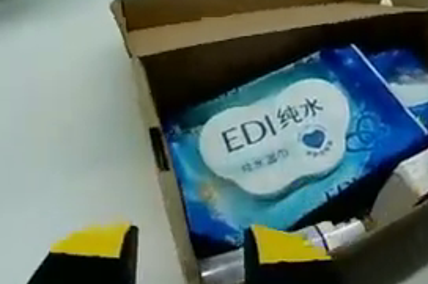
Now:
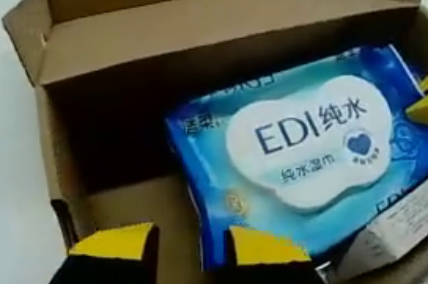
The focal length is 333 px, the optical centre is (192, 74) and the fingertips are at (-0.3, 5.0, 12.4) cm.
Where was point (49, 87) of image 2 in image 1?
[144, 59]
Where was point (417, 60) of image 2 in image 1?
out of view
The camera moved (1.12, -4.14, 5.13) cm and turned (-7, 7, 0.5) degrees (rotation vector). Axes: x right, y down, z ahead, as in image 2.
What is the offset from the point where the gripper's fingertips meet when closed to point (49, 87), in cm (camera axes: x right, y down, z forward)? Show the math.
Same point in image 1: (144, 59)
Lens distortion: noticeable, but triangulation still works here
Corrected for the turn = (144, 59) rotated by (7, -7, -0.5) degrees = (100, 17)
Disparity in y = 17 - 87 = -70 px
Pixels from centre = 17 - 74 = -57 px
Depth = (focal length * move down - pixels from centre * move ahead) / disparity = (333 * (-4.14) - (-57) * 5.13) / (-70) = (-1378.62 - (-292.41)) / (-70) = -1086.21 / (-70) = 15.5 cm
Right of the camera ≈ -7.2 cm
Down from the camera ≈ 0.6 cm
Offset = (right, down, depth) - fingertips = (-7.2, 0.6, 15.5) - (-0.3, 5.0, 12.4) = (-6.9, -4.4, 3.1) cm
Between the fingers? no
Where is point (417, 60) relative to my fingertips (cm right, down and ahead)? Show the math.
Same point in image 1: out of view, so can't triangulate
Depth ≈ 23.8 cm
Right of the camera ≈ 19.4 cm
Down from the camera ≈ -1.2 cm
Offset = (right, down, depth) - fingertips = (19.4, -1.2, 23.8) - (-0.3, 5.0, 12.4) = (19.7, -6.2, 11.4) cm
Between the fingers? no
